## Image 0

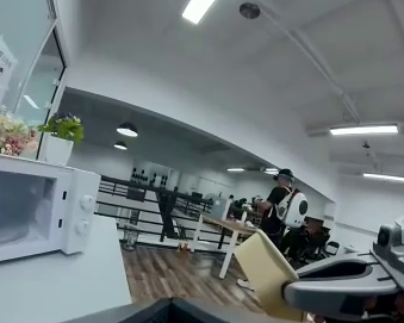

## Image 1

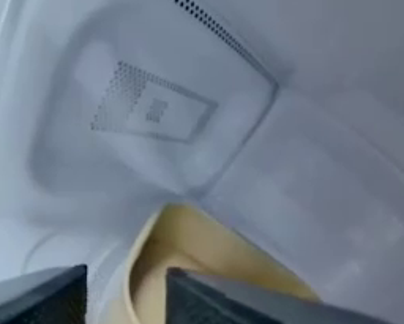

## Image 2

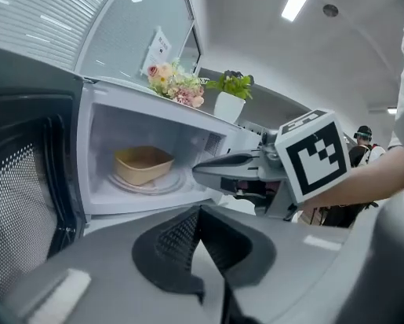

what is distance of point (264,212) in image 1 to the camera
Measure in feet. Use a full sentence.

From where the picture was taken, point (264,212) in image 1 is about 0.9 ft away.

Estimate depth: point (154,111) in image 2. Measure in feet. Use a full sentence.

Relative to the camera, point (154,111) in image 2 sits at a depth of 0.5 ft.

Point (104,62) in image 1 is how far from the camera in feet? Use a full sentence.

Point (104,62) in image 1 lies at roughly 0.4 ft from the camera.

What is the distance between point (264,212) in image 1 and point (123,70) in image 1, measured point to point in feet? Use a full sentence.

A straight line from point (264,212) in image 1 to point (123,70) in image 1 would be 0.7 ft long.

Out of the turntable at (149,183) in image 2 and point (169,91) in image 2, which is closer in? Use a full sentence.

Of the turntable at (149,183) in image 2 and point (169,91) in image 2, the shallower in depth is point (169,91) in image 2.

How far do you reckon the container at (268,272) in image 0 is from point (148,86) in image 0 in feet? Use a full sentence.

The container at (268,272) in image 0 and point (148,86) in image 0 are 9.8 ft apart.

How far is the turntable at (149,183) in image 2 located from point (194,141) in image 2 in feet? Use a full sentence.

Going straight from the turntable at (149,183) in image 2 to point (194,141) in image 2 covers 0.6 ft.

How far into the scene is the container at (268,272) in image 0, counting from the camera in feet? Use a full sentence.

The container at (268,272) in image 0 is at a depth of 0.5 ft.

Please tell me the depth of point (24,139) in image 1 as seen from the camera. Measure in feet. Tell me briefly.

Point (24,139) in image 1 sits 0.3 ft from the camera.

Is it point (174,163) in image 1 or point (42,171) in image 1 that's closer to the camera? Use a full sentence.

Looking at point (174,163) in image 1 and point (42,171) in image 1, what sits nearer the lens is point (42,171) in image 1.

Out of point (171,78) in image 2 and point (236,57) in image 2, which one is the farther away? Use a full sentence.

Between point (171,78) in image 2 and point (236,57) in image 2, the object deeper in the scene is point (236,57) in image 2.

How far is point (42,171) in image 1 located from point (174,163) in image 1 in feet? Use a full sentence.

The estimated distance from point (174,163) in image 1 to point (42,171) in image 1 is 0.5 ft.

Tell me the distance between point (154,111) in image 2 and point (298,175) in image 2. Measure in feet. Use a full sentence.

A string stretched from point (154,111) in image 2 to point (298,175) in image 2 would measure 0.7 ft.

